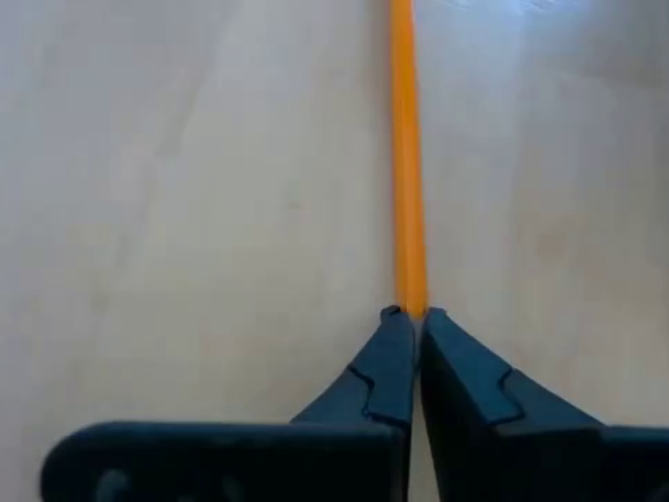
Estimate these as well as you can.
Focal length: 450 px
**Question:** Between the spot at (442, 395) and the spot at (184, 279), how far is it? Give it in centimetres. Return JSON.
**Answer:** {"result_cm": 5.7}

**Question:** I'm trying to tell which is farther from the camera, the spot at (411, 48) or the spot at (184, 279). Return JSON.
**Answer:** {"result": "spot at (411, 48)"}

**Question:** What's the depth to the spot at (328, 144)? Give it in centimetres. Return JSON.
**Answer:** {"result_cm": 10.8}

**Question:** Camera distance of the spot at (303, 78)? Give it in centimetres. Return JSON.
**Answer:** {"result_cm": 11.4}

**Question:** If I drew a straight line from the spot at (243, 407) to the spot at (187, 254), how long would it be? Give it in centimetres. Return JSON.
**Answer:** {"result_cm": 3.4}

**Question:** How far is the spot at (411, 48) located from the spot at (303, 78)? Give it in centimetres. Return JSON.
**Answer:** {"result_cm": 3.0}

**Question:** Give me the range from the camera to the spot at (243, 407). Give it in centimetres. Return JSON.
**Answer:** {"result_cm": 8.7}

**Question:** Estimate the distance from the camera to the spot at (187, 254). Give it in centimetres. Return JSON.
**Answer:** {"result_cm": 9.7}

